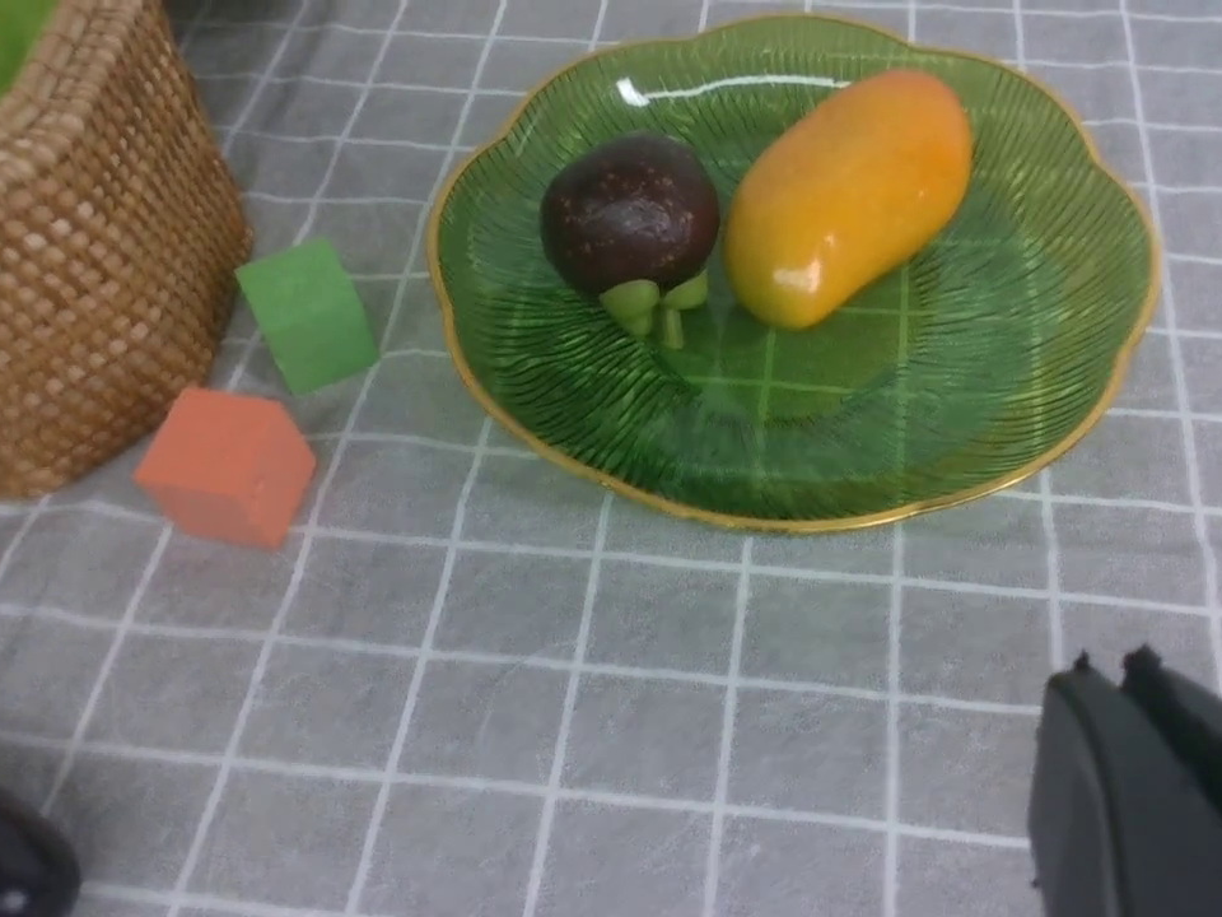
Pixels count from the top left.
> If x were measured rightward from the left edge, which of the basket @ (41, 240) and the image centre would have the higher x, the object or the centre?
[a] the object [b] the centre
[b]
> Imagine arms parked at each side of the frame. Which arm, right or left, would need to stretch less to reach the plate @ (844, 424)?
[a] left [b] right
[b]
